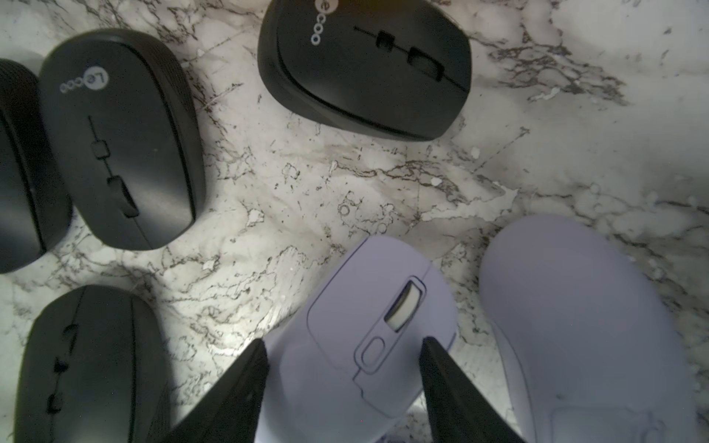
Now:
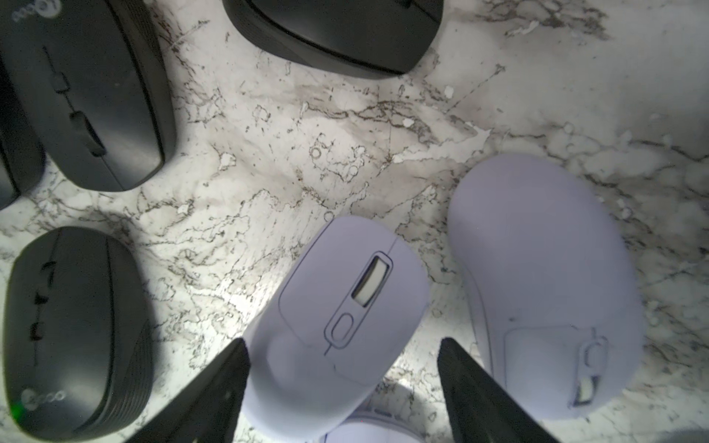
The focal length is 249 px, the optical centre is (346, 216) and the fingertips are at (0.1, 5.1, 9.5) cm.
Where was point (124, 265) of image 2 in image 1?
[147, 325]
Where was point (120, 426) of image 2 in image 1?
out of view
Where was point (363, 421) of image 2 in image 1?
out of view
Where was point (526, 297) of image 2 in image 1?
[575, 373]
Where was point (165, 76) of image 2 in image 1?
[197, 135]
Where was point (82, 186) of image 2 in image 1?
[109, 244]
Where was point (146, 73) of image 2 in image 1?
[183, 137]
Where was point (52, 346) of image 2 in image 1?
[69, 415]
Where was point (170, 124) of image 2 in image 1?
[201, 181]
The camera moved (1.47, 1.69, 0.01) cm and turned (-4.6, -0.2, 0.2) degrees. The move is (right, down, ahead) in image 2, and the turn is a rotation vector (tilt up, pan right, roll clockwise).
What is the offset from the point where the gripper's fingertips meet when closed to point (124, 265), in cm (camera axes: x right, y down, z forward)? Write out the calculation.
In image 1: (147, 325)
Lens distortion: small, but non-square pixels can throw off triangulation
Depth by eye ≈ 12.3 cm
Right of the camera = (x - centre x) · depth / focal length = (124 - 346) · 12.3 / 249 = -11.0 cm
Down from the camera = (y - centre y) · depth / focal length = (265 - 216) · 12.3 / 249 = 2.4 cm
Offset = (right, down, depth) - fingertips = (-11.0, 2.4, 12.3) - (0.1, 5.1, 9.5) = (-11.1, -2.7, 2.8) cm
Would the fingertips close on that exact spot? no
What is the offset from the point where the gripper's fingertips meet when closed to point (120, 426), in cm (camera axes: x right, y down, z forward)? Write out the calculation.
In image 1: out of view, so can't triangulate
Depth by eye ≈ 11.9 cm
Right of the camera ≈ -10.8 cm
Down from the camera ≈ 9.4 cm
Offset = (right, down, depth) - fingertips = (-10.8, 9.4, 11.9) - (0.1, 5.1, 9.5) = (-10.9, 4.3, 2.4) cm
Would the fingertips close on that exact spot? no
